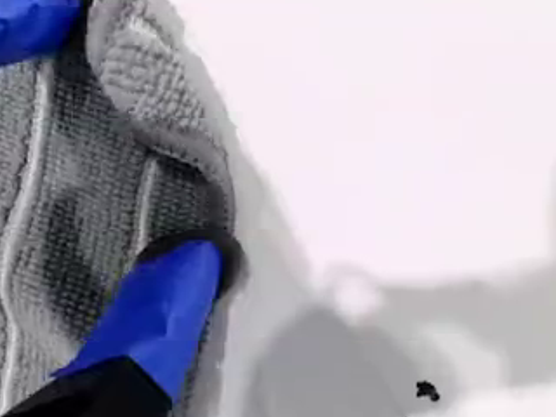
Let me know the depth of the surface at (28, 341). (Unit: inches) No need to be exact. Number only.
7
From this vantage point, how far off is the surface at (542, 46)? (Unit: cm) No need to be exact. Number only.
10
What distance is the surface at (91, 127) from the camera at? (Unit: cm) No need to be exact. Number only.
15
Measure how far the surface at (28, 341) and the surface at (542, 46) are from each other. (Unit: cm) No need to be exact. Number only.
12
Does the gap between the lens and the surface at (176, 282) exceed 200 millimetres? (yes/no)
No.
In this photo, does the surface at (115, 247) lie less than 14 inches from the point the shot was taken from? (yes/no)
Yes.
